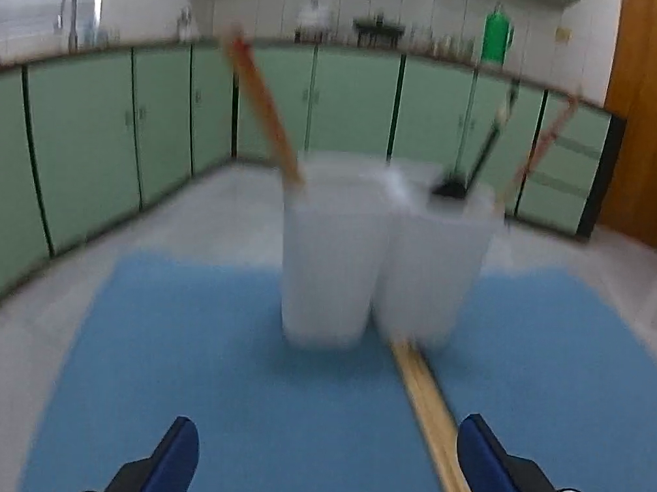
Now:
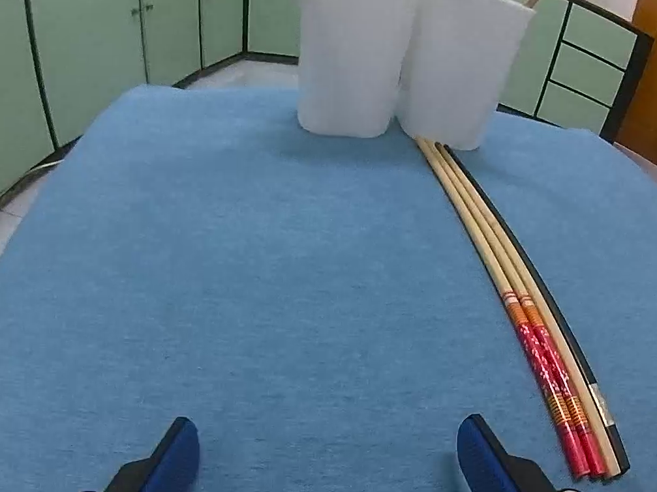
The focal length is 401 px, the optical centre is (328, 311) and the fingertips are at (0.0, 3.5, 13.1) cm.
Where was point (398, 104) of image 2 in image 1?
[374, 310]
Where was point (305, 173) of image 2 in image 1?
[287, 391]
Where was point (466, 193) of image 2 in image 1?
[433, 410]
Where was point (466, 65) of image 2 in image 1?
[437, 274]
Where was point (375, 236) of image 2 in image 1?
[350, 462]
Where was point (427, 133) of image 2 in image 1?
[401, 335]
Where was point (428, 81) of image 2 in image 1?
[401, 291]
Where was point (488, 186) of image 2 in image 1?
[455, 389]
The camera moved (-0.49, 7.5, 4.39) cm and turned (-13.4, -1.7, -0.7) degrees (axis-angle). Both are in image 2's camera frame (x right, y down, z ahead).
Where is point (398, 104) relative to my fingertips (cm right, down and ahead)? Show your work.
Same point in image 1: (374, 310)
Lens distortion: too large to triangulate
Estimated depth ≈ 25.6 cm
Right of the camera ≈ 5.0 cm
Down from the camera ≈ -14.8 cm
Offset = (right, down, depth) − fingertips = (5.0, -14.8, 25.6) − (0.0, 3.5, 13.1) = (5.0, -18.3, 12.5) cm
If I closed now, would that point be between the fingertips? no
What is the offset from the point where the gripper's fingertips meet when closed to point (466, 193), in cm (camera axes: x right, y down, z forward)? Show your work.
Same point in image 1: (433, 410)
Lens distortion: too large to triangulate
Estimated depth ≈ 21.9 cm
Right of the camera ≈ 8.2 cm
Down from the camera ≈ -7.0 cm
Offset = (right, down, depth) − fingertips = (8.2, -7.0, 21.9) − (0.0, 3.5, 13.1) = (8.2, -10.5, 8.8) cm
If I closed now, would that point be between the fingertips? no
